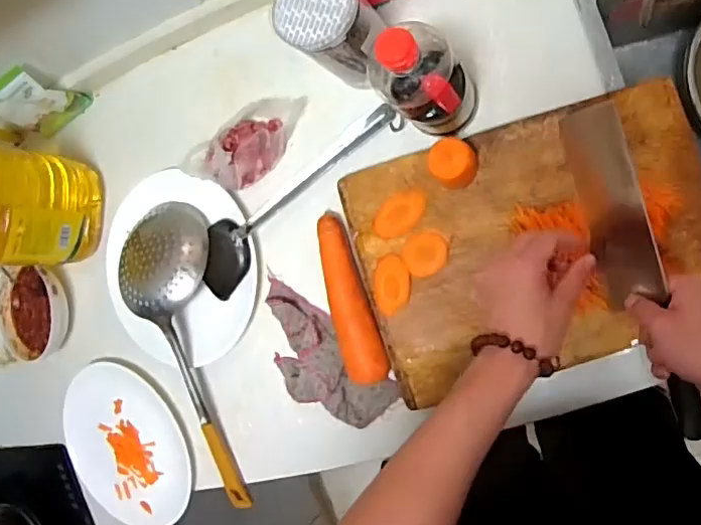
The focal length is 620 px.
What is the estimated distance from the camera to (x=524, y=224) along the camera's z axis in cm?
62.6

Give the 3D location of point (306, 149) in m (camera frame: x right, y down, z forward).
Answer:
(-0.056, -0.133, 0.742)

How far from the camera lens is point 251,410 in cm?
79.3

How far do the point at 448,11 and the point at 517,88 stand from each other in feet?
0.43

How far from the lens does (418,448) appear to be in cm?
43.9

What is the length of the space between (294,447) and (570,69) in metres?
0.57

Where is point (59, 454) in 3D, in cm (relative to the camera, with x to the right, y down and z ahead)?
(-51.0, 32.2, 92.4)

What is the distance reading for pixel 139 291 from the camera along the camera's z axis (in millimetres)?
759

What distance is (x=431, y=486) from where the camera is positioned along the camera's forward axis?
16.08 inches

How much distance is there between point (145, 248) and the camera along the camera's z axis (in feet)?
2.50

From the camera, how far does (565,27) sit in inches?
25.09

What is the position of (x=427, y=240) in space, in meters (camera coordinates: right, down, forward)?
(0.083, -0.024, 0.662)

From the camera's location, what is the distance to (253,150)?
0.73m

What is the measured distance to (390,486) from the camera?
0.41 m
